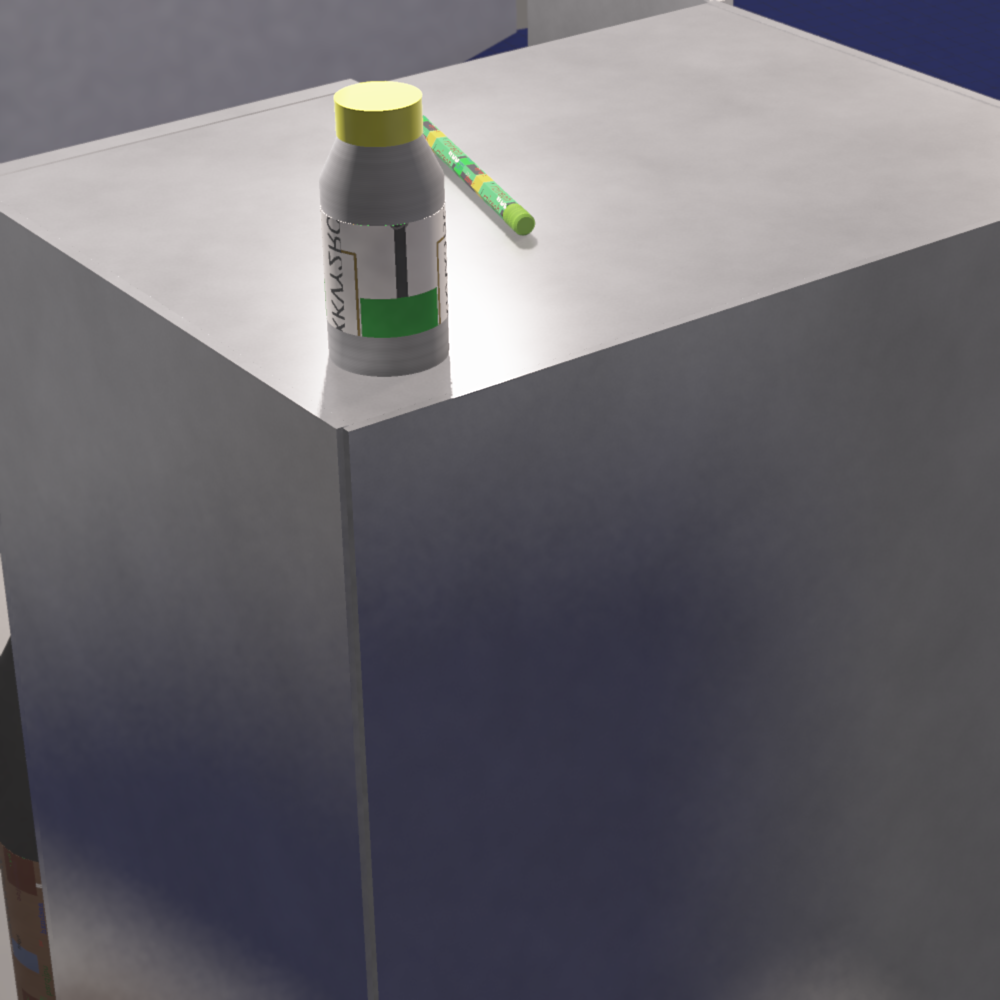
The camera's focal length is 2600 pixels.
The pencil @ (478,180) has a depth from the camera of 41.8 inches.
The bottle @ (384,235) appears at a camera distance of 35.0 inches.
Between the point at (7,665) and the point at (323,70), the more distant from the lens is the point at (323,70).
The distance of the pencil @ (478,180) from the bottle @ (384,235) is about 7.0 inches.
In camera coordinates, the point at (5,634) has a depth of 75.4 inches.
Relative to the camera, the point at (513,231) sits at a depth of 40.7 inches.
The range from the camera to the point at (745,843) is 42.7 inches.
